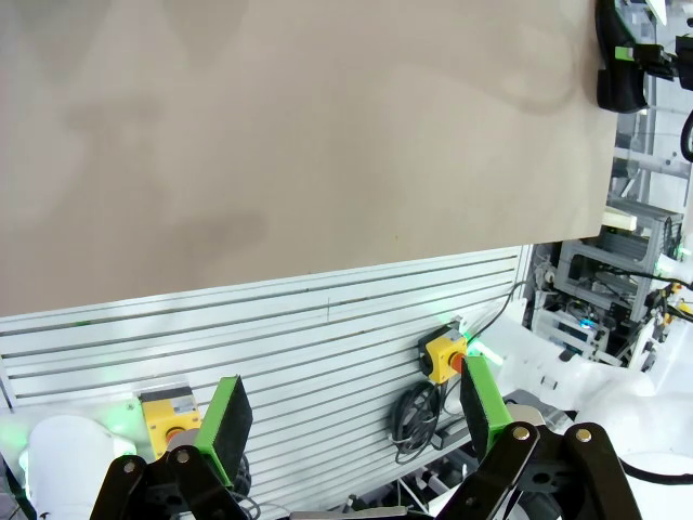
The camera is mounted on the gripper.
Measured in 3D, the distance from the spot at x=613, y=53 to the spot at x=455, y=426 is 87.2 cm.
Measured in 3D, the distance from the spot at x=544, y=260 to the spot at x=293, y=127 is 239.8 cm.
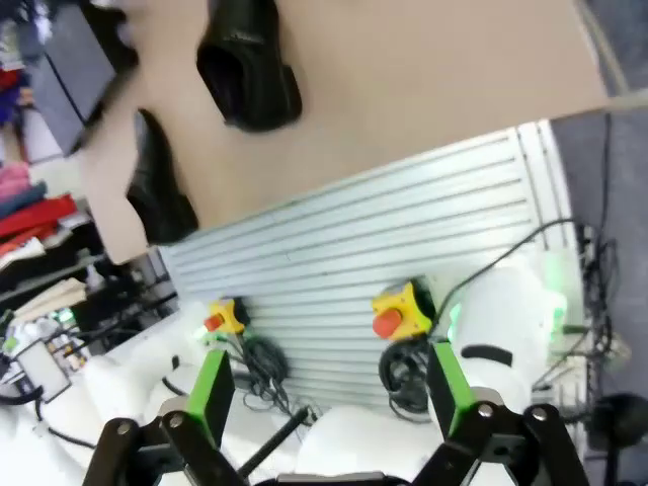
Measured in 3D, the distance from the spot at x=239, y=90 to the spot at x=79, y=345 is 325.4 cm.
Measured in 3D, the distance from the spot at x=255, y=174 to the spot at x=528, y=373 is 44.9 cm.
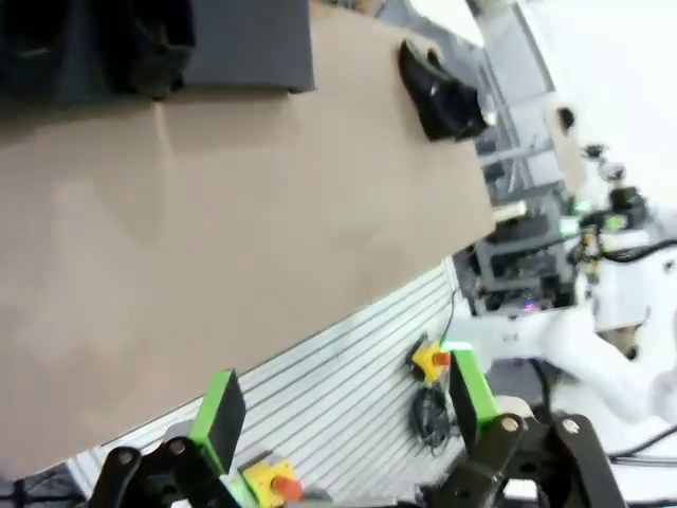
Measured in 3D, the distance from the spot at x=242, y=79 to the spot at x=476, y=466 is 47.2 cm.
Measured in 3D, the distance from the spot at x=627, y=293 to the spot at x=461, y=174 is 217.4 cm.
